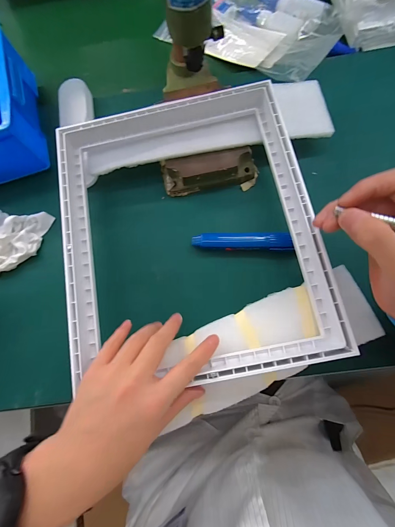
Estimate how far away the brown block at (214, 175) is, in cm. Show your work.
Endpoints: (163, 183), (256, 167)
True size ≈ 13.0 cm
Size in pixels = √((256 - 163)² + (183 - 167)²) = 94 px
Focal length ≈ 250 px
Distance = focal length · true size / size in pixels = 250 · 13.0 / 94 = 34.6 cm
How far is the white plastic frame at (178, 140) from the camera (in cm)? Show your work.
Endpoints: (207, 94), (207, 383)
True size ≈ 32.8 cm
Size in pixels = 383 - 94 = 289 px
Distance = focal length · true size / size in pixels = 250 · 32.8 / 289 = 28.4 cm
